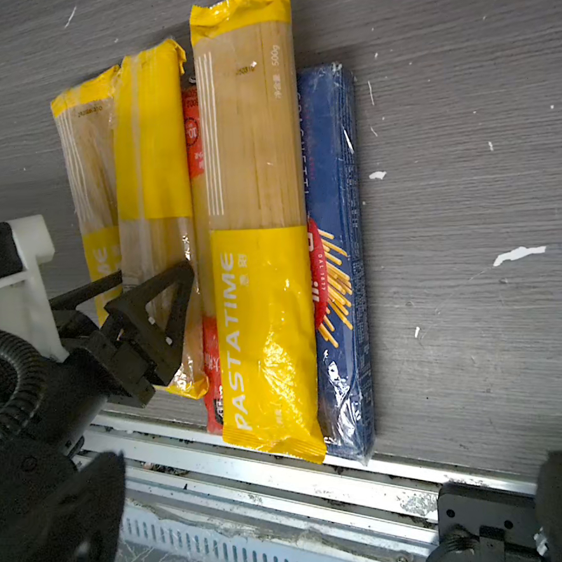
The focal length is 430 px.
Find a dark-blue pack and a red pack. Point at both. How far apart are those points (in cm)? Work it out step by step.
Dark-blue pack: at (338, 213), depth: about 30.8 cm
Red pack: at (192, 127), depth: about 35.1 cm
Offset across the image: about 13.8 cm
Depth offset = 35.1 - 30.8 = 4.3 cm
Distance = sqrt(offset across the image^2 + depth offset^2) = sqrt(13.8^2 + 4.3^2) = 14.5 cm
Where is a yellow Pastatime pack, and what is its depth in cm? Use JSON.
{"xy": [90, 159], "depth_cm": 39.4}
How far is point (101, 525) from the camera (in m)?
0.083
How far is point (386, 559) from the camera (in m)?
0.354
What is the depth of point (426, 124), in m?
0.311
